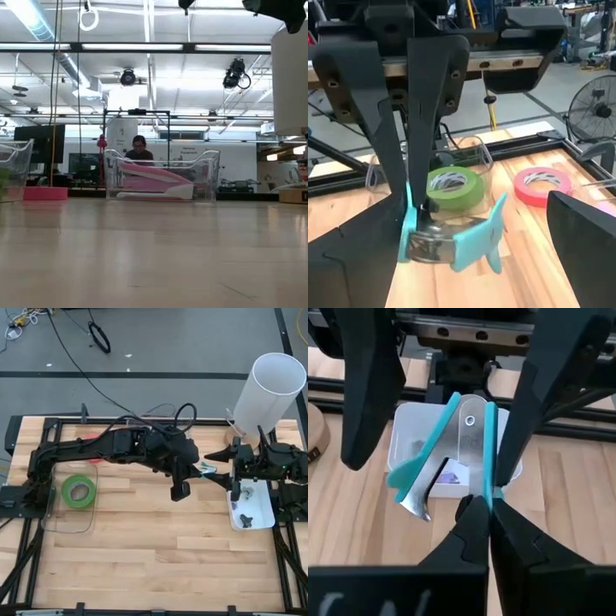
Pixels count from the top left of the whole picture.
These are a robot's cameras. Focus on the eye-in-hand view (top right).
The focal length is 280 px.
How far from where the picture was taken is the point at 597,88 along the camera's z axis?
2.266m

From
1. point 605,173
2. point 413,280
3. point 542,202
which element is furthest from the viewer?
point 605,173

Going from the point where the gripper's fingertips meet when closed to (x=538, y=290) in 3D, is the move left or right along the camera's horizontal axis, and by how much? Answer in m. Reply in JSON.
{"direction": "right", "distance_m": 0.109}

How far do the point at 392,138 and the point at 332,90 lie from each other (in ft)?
0.138

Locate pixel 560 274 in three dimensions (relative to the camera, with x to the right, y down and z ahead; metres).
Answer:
(0.156, 0.191, 0.439)

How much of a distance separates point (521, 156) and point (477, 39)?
0.633 meters

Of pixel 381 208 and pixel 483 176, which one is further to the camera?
pixel 483 176

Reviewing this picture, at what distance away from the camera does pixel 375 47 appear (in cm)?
11.9

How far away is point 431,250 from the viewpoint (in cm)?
8.1

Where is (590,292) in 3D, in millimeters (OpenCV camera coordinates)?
(37, 40, 80)

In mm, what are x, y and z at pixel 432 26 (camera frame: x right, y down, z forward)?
(-15, -66, 142)

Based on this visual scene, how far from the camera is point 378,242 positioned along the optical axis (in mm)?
75

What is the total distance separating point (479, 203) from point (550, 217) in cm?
49.5

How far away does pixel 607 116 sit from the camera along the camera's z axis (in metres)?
2.292

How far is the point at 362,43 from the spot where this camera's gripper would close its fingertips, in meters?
0.084

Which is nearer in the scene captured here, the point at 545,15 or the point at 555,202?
the point at 555,202

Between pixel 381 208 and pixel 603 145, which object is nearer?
pixel 381 208

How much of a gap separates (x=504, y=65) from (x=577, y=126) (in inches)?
95.42

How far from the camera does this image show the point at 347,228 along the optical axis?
0.071m

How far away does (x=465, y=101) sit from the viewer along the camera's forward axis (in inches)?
150.32

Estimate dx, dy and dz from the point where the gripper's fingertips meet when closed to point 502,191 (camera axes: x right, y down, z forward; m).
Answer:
(0.086, 0.068, 0.528)

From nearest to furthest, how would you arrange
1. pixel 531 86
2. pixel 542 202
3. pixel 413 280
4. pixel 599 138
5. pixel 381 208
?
pixel 381 208 < pixel 531 86 < pixel 413 280 < pixel 542 202 < pixel 599 138

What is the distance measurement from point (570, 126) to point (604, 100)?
0.326 metres

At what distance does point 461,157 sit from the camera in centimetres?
71.5

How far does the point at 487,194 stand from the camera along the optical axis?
60.6 cm

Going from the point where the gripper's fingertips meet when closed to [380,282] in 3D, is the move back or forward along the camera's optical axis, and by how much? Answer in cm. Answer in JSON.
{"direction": "back", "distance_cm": 3.2}

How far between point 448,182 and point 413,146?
0.496 m
